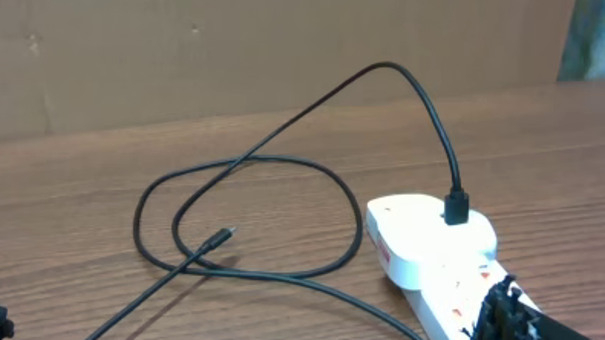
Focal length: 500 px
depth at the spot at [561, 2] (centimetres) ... 64
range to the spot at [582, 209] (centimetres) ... 44
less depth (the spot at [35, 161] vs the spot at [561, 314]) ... spot at [561, 314]
